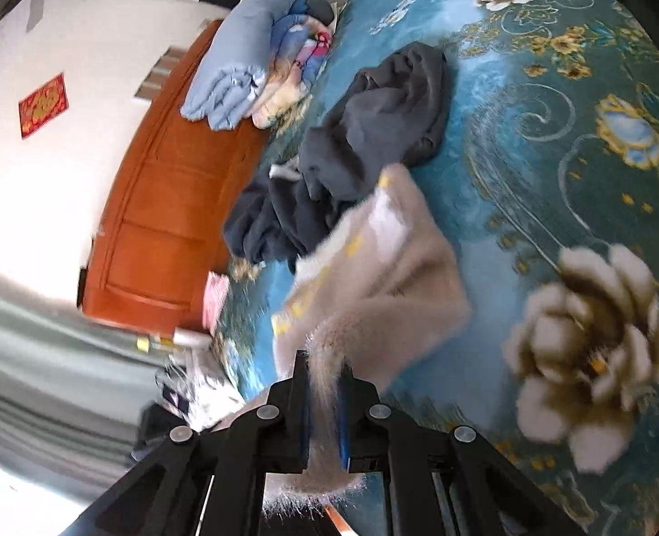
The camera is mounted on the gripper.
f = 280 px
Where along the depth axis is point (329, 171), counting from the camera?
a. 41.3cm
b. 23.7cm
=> a. 41.3cm
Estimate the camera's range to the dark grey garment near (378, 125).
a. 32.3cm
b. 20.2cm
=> a. 32.3cm
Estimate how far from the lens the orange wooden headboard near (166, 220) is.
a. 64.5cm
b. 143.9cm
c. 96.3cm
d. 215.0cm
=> c. 96.3cm
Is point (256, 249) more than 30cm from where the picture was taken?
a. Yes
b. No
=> a. Yes
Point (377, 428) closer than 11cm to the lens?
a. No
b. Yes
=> b. Yes
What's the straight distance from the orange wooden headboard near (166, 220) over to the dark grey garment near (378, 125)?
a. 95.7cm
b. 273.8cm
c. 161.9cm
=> a. 95.7cm
